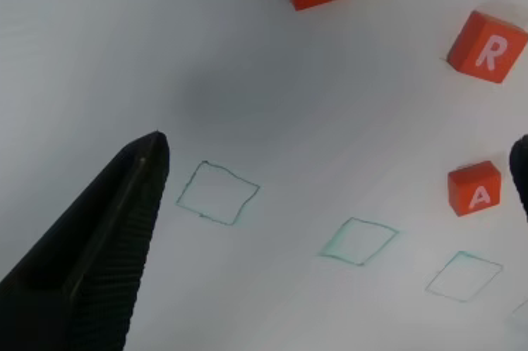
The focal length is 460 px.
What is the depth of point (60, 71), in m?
0.214
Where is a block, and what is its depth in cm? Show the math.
Pixel: (489, 44)
Opposite edges: (458, 34), (514, 62)
Size in pixels = √((514 − 458)² + (62 − 34)²) = 63 px
Real size ≈ 3.3 cm
Depth = focal length × real size / size in pixels = 460 × 3.3 / 63 = 24.1 cm
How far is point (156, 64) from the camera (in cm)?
22.1
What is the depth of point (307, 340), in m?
0.392
